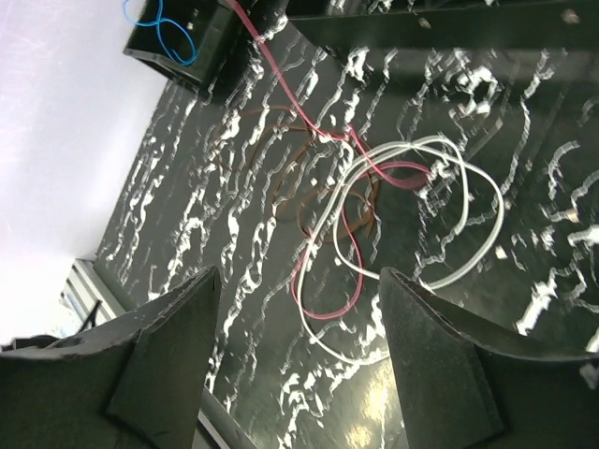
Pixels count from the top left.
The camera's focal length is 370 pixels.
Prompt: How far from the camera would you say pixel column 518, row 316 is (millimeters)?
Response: That's 245 millimeters.

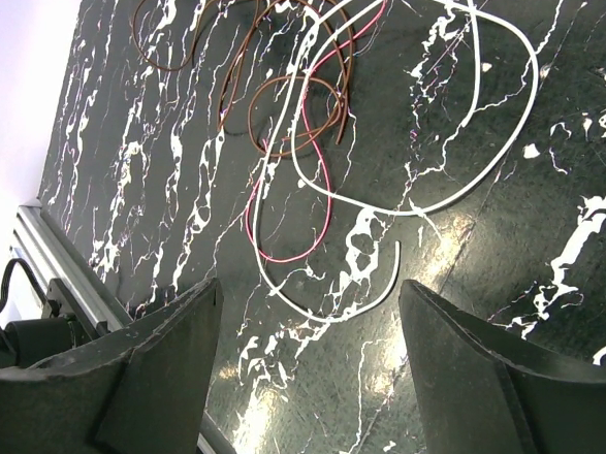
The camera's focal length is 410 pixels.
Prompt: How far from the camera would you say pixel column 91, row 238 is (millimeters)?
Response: That's 474 millimeters.

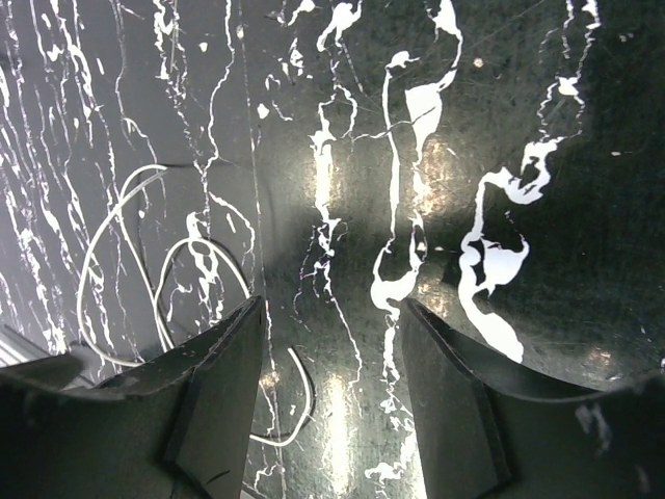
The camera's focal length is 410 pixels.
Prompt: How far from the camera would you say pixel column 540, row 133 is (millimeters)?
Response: That's 126 millimeters.

